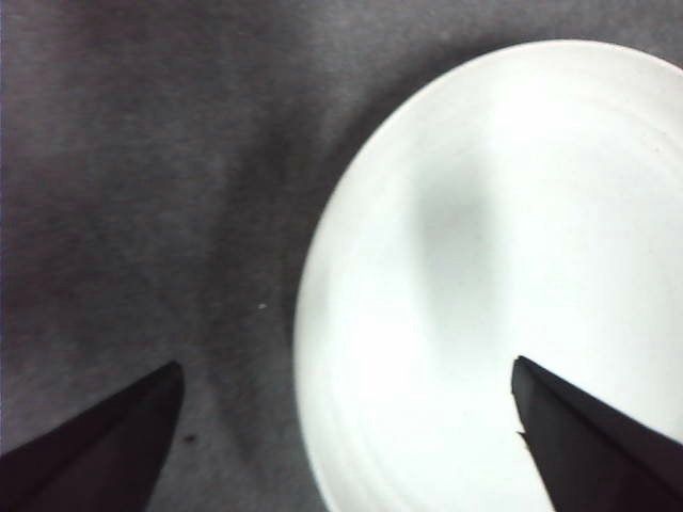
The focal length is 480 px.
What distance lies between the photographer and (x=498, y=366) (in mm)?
176

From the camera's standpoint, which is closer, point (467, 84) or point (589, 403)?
point (589, 403)

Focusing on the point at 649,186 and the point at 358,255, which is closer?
the point at 358,255

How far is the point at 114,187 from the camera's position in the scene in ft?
0.514

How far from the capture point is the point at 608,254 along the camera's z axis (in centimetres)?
18.7

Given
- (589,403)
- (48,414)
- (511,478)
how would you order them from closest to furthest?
1. (589,403)
2. (48,414)
3. (511,478)

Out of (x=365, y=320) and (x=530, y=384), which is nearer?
(x=530, y=384)

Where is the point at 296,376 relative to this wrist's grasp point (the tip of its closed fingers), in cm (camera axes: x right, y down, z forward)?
(-1.7, 0.5, 1.9)

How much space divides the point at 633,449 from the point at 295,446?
0.114 metres

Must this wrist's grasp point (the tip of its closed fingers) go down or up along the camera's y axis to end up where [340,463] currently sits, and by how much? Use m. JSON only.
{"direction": "down", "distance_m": 0.034}

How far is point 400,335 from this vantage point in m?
0.170

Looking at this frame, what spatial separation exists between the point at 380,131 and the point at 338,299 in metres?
0.054

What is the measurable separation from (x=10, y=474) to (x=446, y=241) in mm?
139

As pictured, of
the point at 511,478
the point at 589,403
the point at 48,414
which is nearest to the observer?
the point at 589,403

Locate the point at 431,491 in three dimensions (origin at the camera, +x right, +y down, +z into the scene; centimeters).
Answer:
(2.8, 7.9, 16.5)

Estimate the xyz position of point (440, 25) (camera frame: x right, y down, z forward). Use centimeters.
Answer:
(3.4, -8.7, 18.3)

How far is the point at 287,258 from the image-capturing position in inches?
6.61

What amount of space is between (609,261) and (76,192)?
0.625 ft

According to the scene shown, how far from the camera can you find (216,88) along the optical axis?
16.5cm

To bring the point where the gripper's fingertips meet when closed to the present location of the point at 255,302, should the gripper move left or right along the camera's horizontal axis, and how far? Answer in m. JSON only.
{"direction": "left", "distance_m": 0.033}

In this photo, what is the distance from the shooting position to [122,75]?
0.159 metres

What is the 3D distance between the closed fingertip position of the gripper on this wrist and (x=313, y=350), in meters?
0.027

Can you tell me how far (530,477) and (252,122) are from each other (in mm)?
159

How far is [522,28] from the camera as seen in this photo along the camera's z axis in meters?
0.190

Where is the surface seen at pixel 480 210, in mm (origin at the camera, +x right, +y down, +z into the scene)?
(48, -17, 177)

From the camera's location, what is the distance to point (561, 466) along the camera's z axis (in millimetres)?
98

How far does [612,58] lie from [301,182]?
0.116 metres
